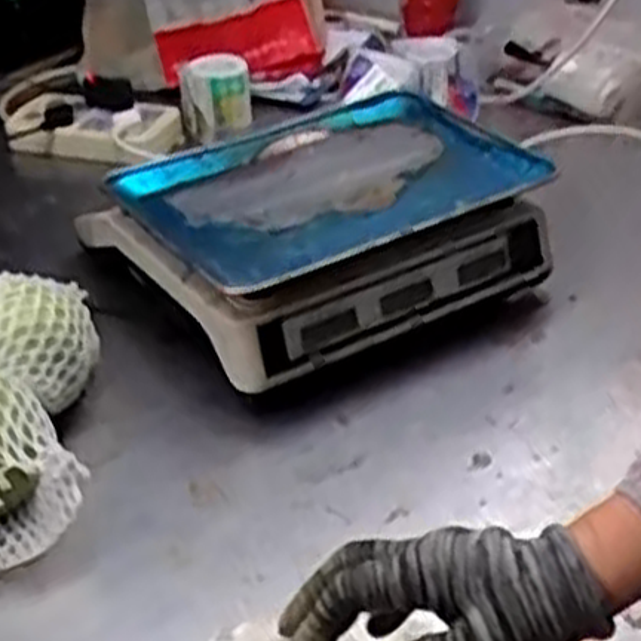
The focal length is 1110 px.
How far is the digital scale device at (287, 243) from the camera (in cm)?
97.5
